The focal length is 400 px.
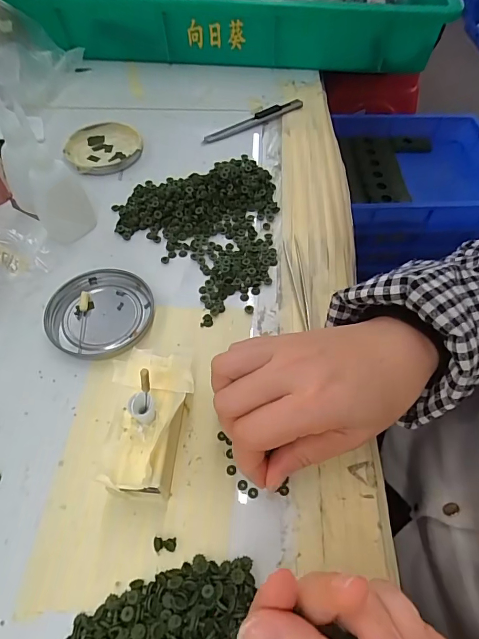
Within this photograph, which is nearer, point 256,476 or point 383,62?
point 256,476

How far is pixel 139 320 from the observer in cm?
31.0

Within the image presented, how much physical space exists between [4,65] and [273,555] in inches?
21.81

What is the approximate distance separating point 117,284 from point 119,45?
1.298ft

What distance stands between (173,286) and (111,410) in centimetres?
11.1

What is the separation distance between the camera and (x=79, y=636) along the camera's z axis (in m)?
0.200

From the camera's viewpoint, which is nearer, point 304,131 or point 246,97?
point 304,131

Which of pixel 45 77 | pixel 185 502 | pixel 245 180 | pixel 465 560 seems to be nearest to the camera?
pixel 185 502

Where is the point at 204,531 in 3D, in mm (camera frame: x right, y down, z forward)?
(-20, 121, 230)

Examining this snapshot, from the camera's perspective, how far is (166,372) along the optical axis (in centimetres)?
24.8

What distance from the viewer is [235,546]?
0.742 ft

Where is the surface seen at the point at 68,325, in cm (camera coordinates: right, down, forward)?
(-13.0, 0.5, 30.6)

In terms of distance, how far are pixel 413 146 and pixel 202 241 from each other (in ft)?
3.260

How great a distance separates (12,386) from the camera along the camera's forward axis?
0.282m

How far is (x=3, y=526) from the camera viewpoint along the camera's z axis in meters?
0.232

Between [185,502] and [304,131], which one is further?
[304,131]

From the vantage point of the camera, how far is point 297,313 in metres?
0.311

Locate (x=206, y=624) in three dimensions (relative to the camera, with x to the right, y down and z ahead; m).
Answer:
(-0.016, 0.147, 0.195)

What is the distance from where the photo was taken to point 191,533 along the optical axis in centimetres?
23.0

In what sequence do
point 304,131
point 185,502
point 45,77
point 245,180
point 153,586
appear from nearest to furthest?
point 153,586 → point 185,502 → point 245,180 → point 304,131 → point 45,77

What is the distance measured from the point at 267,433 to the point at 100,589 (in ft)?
0.404

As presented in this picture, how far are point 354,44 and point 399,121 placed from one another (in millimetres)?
684

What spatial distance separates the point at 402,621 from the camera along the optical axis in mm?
161
